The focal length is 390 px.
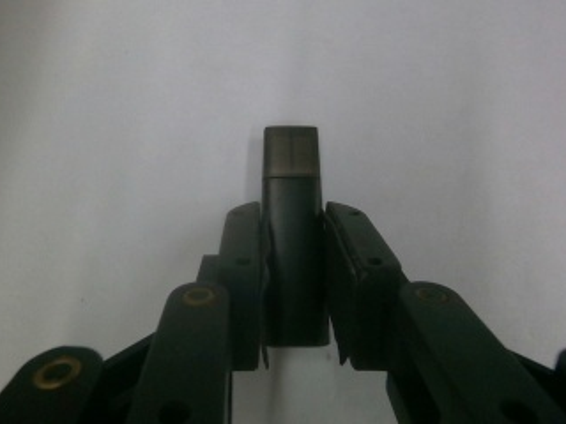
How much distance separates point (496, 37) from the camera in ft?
0.446

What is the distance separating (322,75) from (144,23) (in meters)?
0.062

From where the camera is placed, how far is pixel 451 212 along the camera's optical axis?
12.0 centimetres

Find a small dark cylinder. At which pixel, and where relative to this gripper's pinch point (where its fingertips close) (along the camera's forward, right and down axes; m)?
(290,177), offset (-0.020, 0.000, -0.016)

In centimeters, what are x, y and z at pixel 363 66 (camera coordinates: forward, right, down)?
(12.9, 2.6, -4.8)

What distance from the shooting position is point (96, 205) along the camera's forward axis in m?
0.109

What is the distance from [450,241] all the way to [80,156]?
0.374 ft

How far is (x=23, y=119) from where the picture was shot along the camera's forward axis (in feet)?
0.370

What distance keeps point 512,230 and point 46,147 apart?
0.471ft

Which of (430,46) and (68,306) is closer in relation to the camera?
(68,306)

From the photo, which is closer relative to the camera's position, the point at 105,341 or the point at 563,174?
the point at 105,341

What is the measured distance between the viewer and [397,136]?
0.407ft

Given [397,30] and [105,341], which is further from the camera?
[397,30]

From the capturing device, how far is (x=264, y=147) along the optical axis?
0.112 metres

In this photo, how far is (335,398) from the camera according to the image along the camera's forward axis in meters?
0.105

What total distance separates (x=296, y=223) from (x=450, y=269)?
0.054m

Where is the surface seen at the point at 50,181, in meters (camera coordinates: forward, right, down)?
(0.110, -0.069, -0.009)

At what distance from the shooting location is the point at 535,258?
0.392 feet
